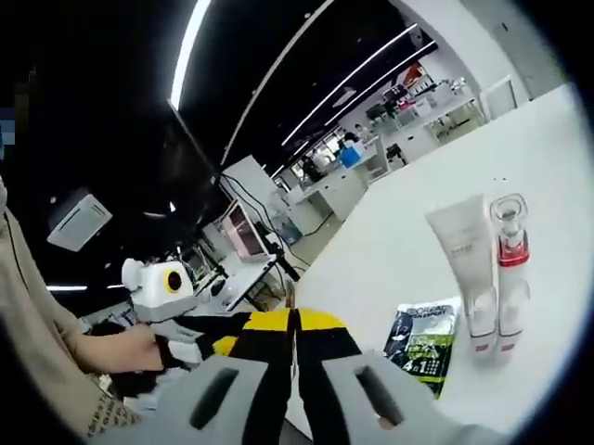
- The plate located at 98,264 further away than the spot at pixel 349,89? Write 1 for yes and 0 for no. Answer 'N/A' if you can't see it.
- N/A
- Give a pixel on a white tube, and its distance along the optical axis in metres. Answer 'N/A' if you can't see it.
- 460,243, 0.13 m
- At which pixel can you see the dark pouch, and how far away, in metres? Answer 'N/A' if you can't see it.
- 424,342, 0.19 m
